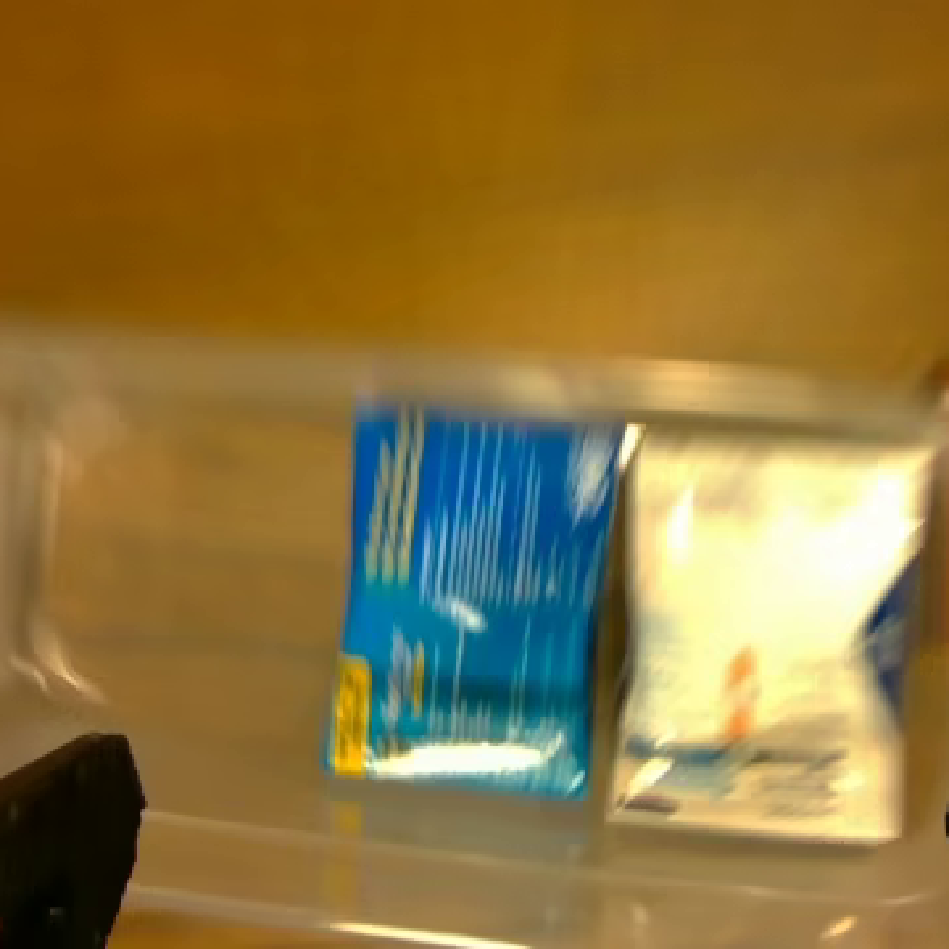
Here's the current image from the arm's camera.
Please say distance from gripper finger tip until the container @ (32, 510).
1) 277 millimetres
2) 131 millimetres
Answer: 1
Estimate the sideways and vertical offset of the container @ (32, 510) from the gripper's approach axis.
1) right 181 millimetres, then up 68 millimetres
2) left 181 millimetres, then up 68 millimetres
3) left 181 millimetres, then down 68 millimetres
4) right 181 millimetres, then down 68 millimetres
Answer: 3
